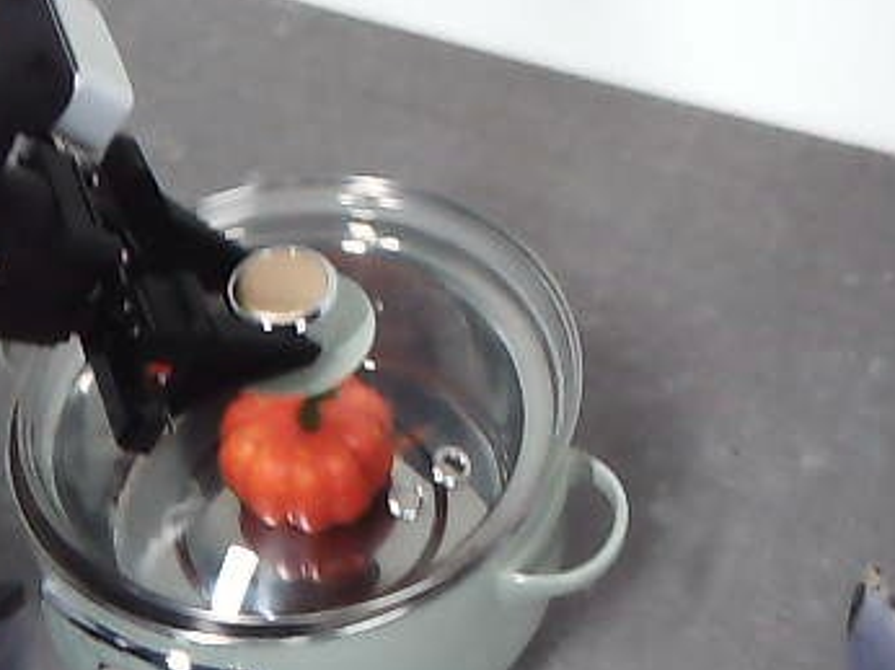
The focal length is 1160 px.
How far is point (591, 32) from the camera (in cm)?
84.9
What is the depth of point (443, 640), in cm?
46.7
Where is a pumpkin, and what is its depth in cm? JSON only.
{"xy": [306, 459], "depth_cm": 51.9}
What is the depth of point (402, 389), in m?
0.58
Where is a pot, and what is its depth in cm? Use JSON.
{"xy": [231, 637], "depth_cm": 42.9}
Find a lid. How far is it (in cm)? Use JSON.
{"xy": [472, 360], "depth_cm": 54.3}
